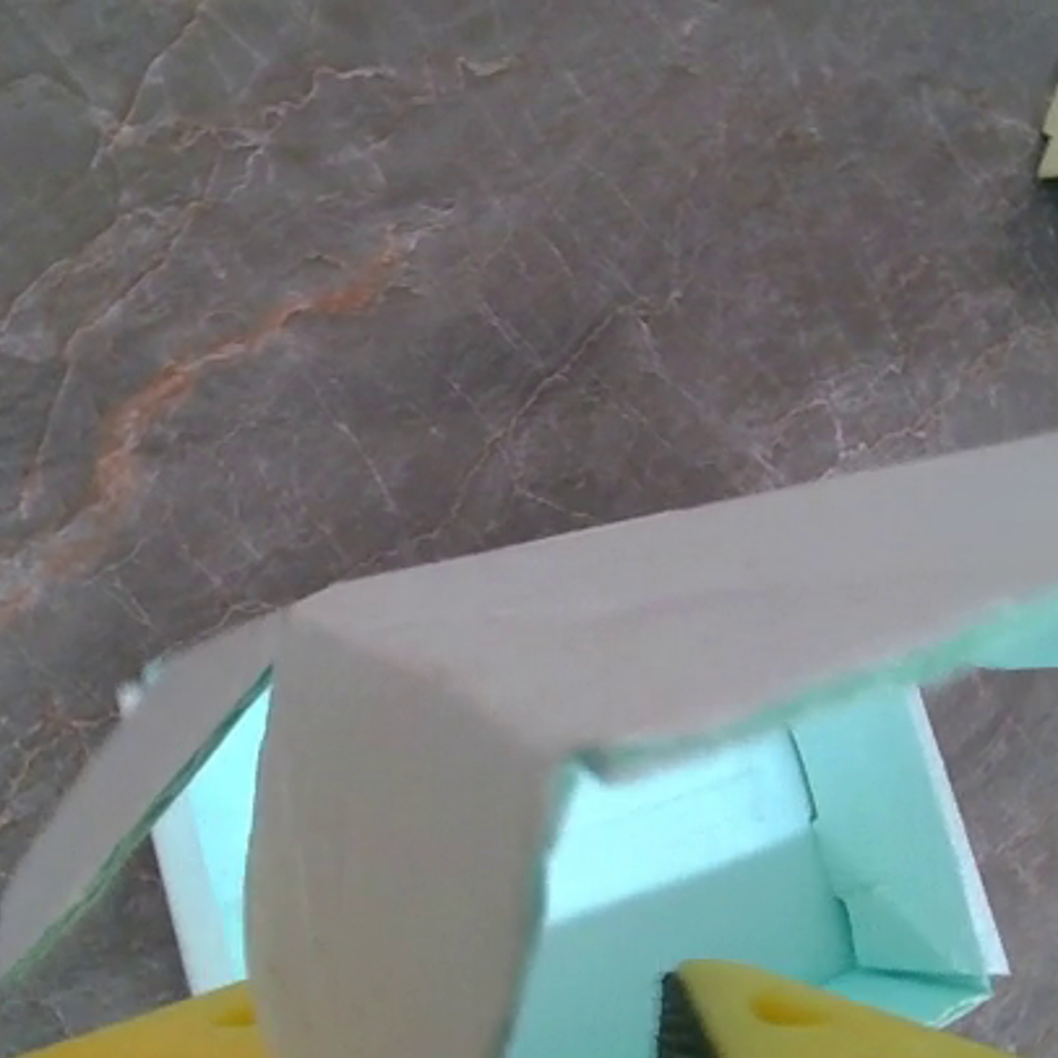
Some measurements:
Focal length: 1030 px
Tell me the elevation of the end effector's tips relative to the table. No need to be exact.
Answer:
About 5in.
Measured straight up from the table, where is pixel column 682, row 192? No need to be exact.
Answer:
About 0in.
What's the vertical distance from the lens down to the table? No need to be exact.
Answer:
About 8in.
